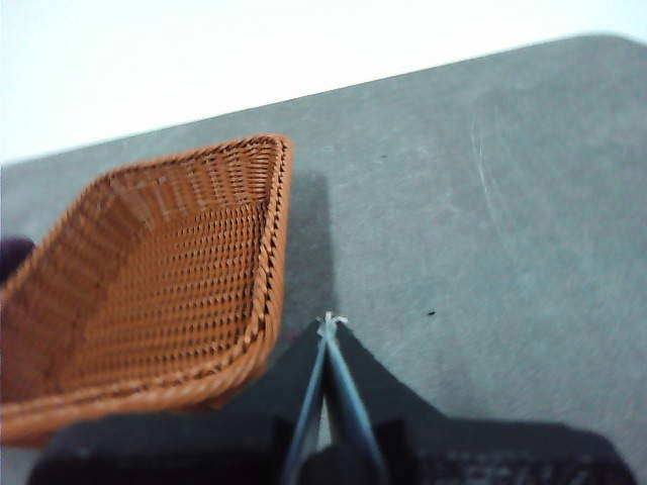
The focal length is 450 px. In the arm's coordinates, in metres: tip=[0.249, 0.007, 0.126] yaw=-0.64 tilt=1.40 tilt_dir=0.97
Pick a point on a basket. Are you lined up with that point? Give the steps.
Basket: at (145, 305)
Where the gripper would land if lowered vertically: below the picture
Error right in the picture ≈ -0.170 m
Error up in the picture ≈ 0.174 m
Picture right, in the arm's axes = (cos(yaw), sin(yaw)) = (cos(-0.64), sin(-0.64)) = (0.802, -0.597)
Picture up, in the arm's axes = (-sin(yaw), cos(yaw)) = (0.597, 0.802)
Move = error right × picture right + error up × picture up = -0.170 × (0.802, -0.597) + 0.174 × (0.597, 0.802) = (-0.032, 0.241) m
Target = tip + move = (0.249, 0.007) + (-0.032, 0.241) = (0.217, 0.248) m
Distance to move = √((-0.032)² + 0.241²) = 0.243 m
Lined up (within 0.02 m)? 0.243 ≥ 0.02, so no
